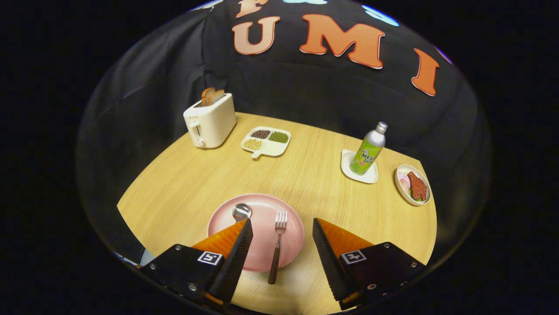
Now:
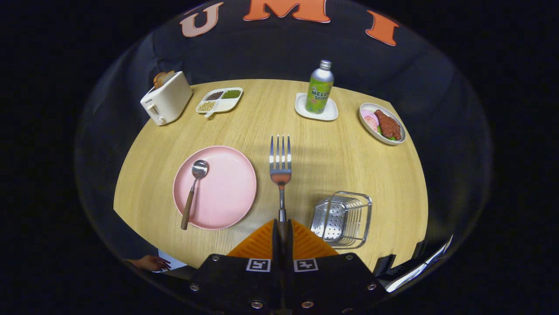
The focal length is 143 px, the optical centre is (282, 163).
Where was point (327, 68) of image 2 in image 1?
[382, 132]
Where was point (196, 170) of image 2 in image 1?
[237, 213]
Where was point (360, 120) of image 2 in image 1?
[395, 183]
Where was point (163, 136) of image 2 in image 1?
[200, 160]
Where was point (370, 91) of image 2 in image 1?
[404, 148]
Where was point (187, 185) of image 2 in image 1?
[224, 224]
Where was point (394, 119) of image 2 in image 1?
[422, 180]
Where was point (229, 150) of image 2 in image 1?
[277, 201]
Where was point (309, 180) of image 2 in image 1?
hidden
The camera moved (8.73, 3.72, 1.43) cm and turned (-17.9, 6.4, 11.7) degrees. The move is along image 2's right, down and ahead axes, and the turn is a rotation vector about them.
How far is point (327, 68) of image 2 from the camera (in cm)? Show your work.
Same point in image 1: (382, 132)
Lens distortion: too large to triangulate
Depth by eye ~ 26.4 cm
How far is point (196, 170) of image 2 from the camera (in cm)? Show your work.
Same point in image 1: (237, 213)
Lens distortion: too large to triangulate
Depth by eye ~ 29.8 cm
